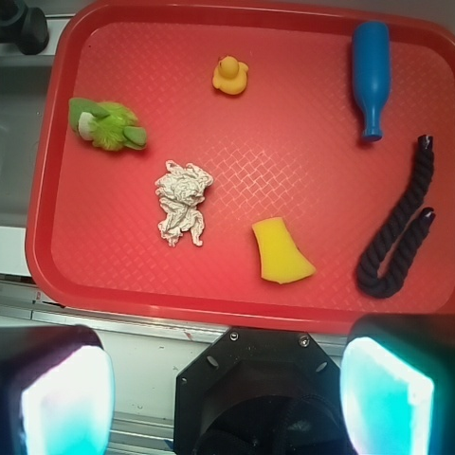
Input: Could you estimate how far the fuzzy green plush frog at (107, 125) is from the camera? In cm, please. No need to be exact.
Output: 26 centimetres.
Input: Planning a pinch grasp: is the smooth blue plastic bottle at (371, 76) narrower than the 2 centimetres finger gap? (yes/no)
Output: No.
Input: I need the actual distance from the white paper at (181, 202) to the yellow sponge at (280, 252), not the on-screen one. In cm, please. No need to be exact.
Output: 9 centimetres.
